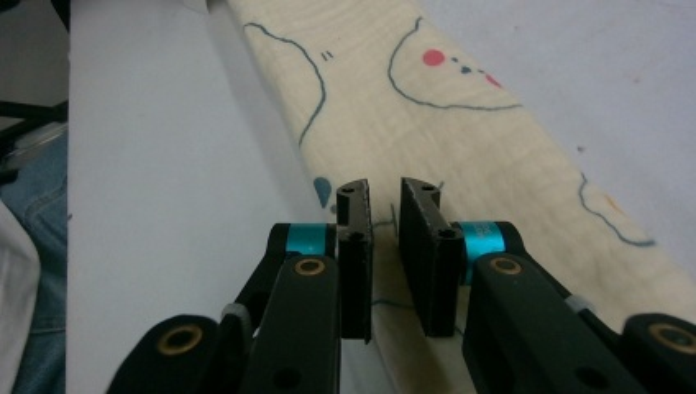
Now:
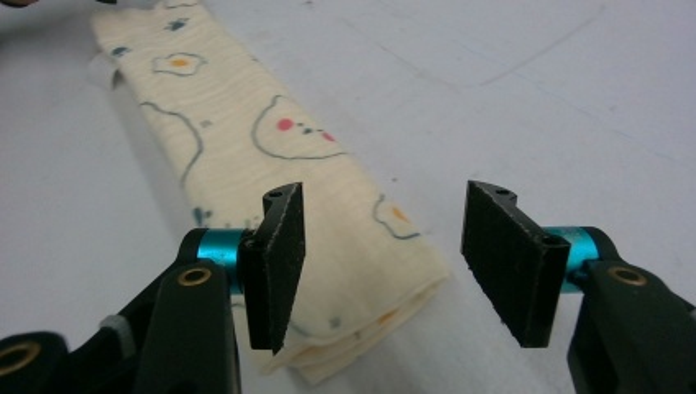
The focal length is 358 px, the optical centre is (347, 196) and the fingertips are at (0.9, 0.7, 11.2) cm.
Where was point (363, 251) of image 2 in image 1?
[566, 252]
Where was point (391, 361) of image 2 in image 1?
out of view
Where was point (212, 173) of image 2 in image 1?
[336, 127]
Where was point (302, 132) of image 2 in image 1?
[459, 70]
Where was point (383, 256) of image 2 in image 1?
[603, 263]
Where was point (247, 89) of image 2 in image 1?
[379, 6]
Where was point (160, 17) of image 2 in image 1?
out of view
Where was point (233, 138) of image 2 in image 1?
[365, 77]
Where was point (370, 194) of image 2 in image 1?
[567, 170]
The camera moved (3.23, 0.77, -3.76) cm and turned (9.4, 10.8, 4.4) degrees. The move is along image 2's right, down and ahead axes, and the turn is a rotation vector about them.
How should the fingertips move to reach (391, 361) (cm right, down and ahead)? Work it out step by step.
Match in image 1: out of view, so can't triangulate
Estimated depth ≈ 12.5 cm
Right of the camera = (x - centre x) · depth / focal length = (391 - 347) · 12.5 / 358 = 1.5 cm
Down from the camera = (y - centre y) · depth / focal length = (361 - 196) · 12.5 / 358 = 5.8 cm
From the fingertips = (right, down, depth) - fingertips = (1.5, 5.8, 12.5) - (0.9, 0.7, 11.2) = (0.6, 5.1, 1.3) cm
Is that point where the fingertips would close? no
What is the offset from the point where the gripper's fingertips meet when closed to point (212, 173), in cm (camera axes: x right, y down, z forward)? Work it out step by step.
Match in image 1: (336, 127)
Lens distortion: small
Without the rotation = (336, 127) rotated by (-9.4, -10.8, -4.4) degrees = (265, 189)
Shift in x = 265 - 212 = 53 px
Pixels from centre = 265 - 347 = -82 px
Depth = (focal length · move right - pixels from centre · move ahead) / shift = (358 · 3.23 - (-82) · (-3.76)) / 53 = (1156.34 - 308.32) / 53 = 848.02 / 53 = 16.0 cm
Right of the camera = (x - centre x) · depth / focal length = (212 - 347) · 16.0 / 358 = -6.0 cm
Down from the camera = (y - centre y) · depth / focal length = (173 - 196) · 16.0 / 358 = -1.0 cm
From the fingertips = (right, down, depth) - fingertips = (-6.0, -1.0, 16.0) - (0.9, 0.7, 11.2) = (-6.9, -1.7, 4.8) cm
Is that point where the fingertips would close? no
